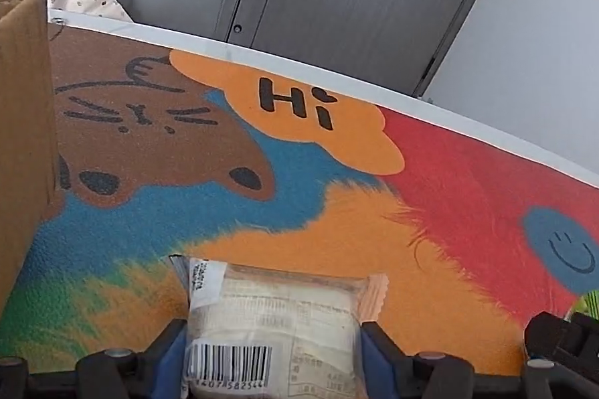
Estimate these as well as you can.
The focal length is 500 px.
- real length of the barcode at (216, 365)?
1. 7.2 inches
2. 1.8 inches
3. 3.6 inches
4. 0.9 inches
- 4
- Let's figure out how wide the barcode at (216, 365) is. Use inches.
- 0.5 inches
